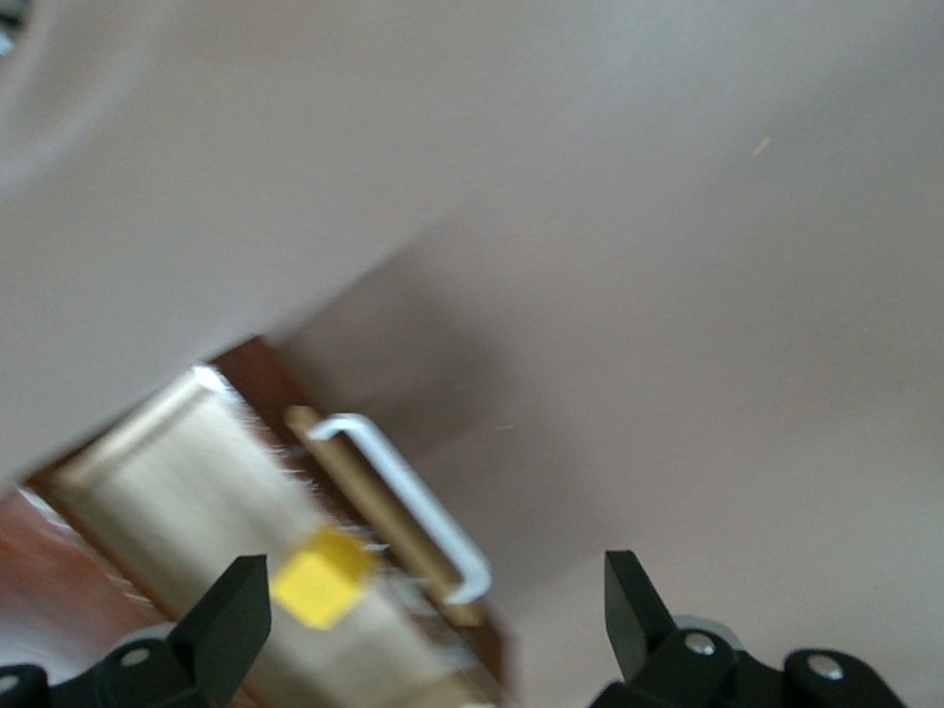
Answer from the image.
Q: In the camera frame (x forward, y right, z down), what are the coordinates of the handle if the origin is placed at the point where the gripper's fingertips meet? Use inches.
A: 9.3, -0.7, 2.2
